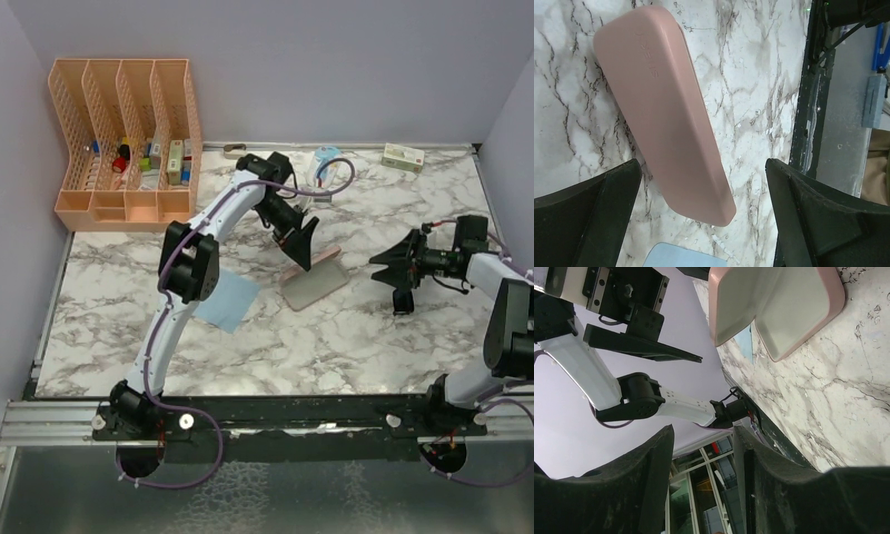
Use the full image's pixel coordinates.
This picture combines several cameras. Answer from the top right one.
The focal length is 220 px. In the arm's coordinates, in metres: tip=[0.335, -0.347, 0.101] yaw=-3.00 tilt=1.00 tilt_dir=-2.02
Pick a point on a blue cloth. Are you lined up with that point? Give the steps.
Blue cloth: pixel (681, 257)
Spot straight below the gripper: (703, 163)
Error right in the image ≈ 0.036 m, after correcting for the viewing angle (in raw pixels, the point is left of the landing spot)
Error up in the image ≈ -0.132 m
Image right, in the arm's axes = (cos(yaw), sin(yaw)) = (cos(-3.00), sin(-3.00)) = (-0.990, -0.141)
Image up, in the arm's axes = (-sin(yaw), cos(yaw)) = (0.141, -0.990)
Move = error right * image right + error up * image up = 0.036 * (-0.990, -0.141) + (-0.132) * (0.141, -0.990) = (-0.054, 0.126) m
Goal = tip + move = (0.335, -0.347) + (-0.054, 0.126) = (0.281, -0.221) m
Length of the move = sqrt((-0.054)^2 + 0.126^2) = 0.137 m
Lined up (within 0.02 m)? 0.137 >= 0.02, so no
